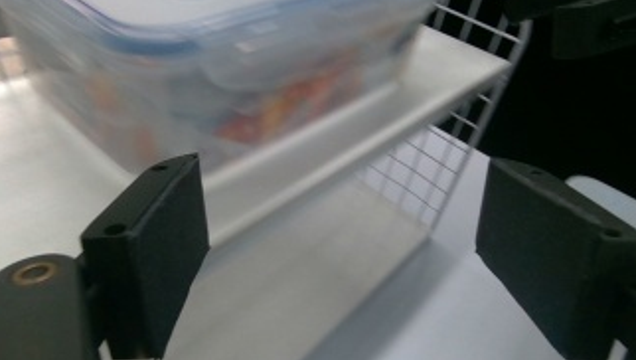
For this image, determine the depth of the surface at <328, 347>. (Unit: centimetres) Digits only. 34.2
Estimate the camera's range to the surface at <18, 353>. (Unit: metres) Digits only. 0.054
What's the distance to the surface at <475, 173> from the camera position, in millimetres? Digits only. 557
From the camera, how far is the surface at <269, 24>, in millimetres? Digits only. 147
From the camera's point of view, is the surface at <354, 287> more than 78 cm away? no
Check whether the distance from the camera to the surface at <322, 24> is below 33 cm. yes
